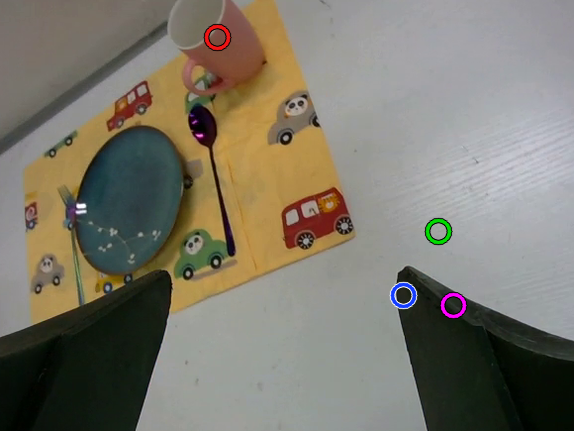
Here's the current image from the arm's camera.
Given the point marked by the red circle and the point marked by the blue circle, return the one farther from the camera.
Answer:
the point marked by the red circle
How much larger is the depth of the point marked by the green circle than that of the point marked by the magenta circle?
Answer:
about 272 mm
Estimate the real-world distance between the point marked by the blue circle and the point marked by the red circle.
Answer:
about 387 mm
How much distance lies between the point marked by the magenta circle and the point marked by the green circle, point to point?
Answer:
about 291 mm
